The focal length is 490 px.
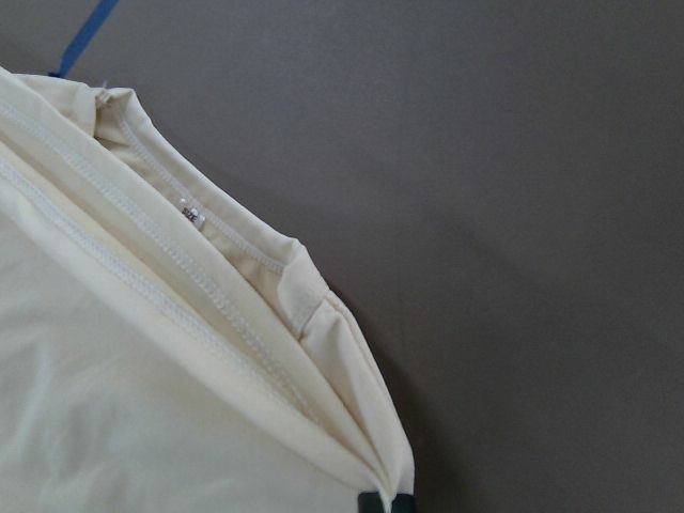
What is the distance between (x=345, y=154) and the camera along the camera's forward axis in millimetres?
232

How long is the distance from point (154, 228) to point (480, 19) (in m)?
0.174

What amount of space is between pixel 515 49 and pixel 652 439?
170 mm

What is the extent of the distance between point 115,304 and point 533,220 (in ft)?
0.620

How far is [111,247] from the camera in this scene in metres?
0.225

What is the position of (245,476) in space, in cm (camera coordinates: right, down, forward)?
(-3.7, 8.4, 18.8)

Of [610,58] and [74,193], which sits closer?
[610,58]

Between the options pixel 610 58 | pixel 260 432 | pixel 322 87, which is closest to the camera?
pixel 260 432

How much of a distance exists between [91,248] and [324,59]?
0.463 ft

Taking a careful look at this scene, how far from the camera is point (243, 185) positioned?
24.3 centimetres

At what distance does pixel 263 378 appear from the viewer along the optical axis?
188 millimetres

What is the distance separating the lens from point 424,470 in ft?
0.700

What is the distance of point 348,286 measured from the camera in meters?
0.226

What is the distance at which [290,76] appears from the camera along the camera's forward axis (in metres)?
0.242

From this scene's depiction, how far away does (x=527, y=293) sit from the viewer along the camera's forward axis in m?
0.208

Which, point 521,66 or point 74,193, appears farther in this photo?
point 74,193

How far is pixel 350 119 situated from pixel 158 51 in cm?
11.4

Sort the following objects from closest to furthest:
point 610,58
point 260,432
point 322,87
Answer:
point 260,432 < point 610,58 < point 322,87

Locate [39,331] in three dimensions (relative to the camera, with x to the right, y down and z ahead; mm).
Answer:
(-149, 38, 242)

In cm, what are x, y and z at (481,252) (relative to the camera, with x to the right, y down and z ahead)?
(6.0, -0.1, 21.3)

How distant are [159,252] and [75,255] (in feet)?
0.163

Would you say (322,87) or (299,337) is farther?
(322,87)

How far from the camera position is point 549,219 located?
0.682 ft
